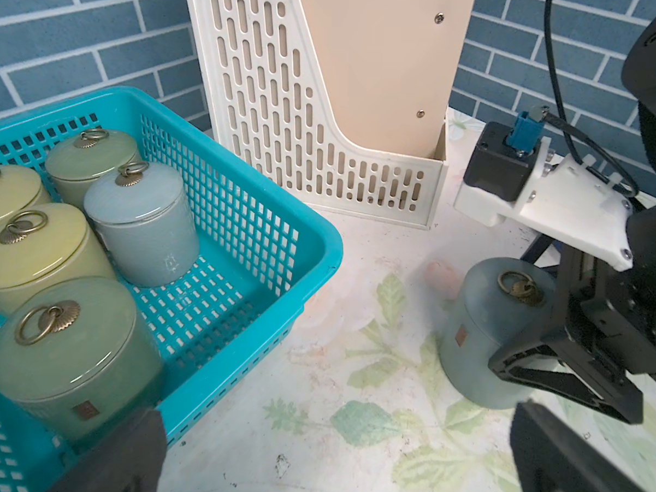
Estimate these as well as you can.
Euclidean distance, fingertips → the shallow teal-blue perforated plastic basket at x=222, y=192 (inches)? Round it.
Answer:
11 in from the fingertips.
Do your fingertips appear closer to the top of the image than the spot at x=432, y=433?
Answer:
Yes.
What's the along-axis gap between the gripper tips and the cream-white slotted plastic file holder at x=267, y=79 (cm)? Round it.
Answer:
30 cm ahead.
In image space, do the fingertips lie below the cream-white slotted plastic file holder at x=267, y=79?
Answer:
Yes.
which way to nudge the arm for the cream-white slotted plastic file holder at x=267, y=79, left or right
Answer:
Should be left.
